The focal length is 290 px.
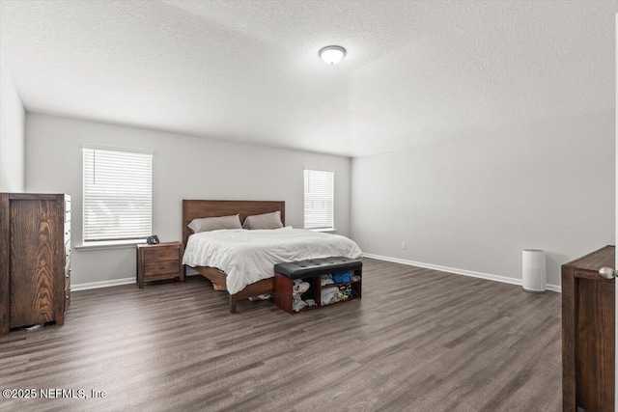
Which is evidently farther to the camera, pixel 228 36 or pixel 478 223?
pixel 478 223

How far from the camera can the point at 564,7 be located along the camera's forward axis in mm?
2088

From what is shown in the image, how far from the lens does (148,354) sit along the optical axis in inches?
90.3

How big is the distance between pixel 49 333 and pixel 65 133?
276 cm

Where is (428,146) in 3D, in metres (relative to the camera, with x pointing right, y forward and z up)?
(2.26, 5.55, 1.13)

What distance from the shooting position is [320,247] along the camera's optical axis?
386cm

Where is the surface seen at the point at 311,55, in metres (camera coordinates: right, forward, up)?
(0.02, 2.66, 1.37)

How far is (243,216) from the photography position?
18.0 feet

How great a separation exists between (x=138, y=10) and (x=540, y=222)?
5.26 metres

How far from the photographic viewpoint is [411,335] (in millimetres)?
2639

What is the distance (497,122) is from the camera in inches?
167

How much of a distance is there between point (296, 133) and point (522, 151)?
3.48 metres

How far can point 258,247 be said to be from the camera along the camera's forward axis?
133 inches

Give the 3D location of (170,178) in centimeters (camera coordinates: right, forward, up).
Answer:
(-228, 482, 46)

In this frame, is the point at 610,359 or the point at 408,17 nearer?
the point at 610,359

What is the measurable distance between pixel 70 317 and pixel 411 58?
4.27 m

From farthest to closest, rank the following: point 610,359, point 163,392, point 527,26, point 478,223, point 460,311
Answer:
point 478,223 → point 460,311 → point 527,26 → point 163,392 → point 610,359

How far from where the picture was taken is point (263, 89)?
11.0ft

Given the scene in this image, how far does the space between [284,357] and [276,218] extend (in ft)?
11.6

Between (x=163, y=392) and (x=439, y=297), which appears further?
(x=439, y=297)

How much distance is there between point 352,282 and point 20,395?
116 inches

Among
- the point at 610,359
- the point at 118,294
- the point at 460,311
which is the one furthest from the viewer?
the point at 118,294

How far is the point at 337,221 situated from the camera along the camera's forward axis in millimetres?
7047
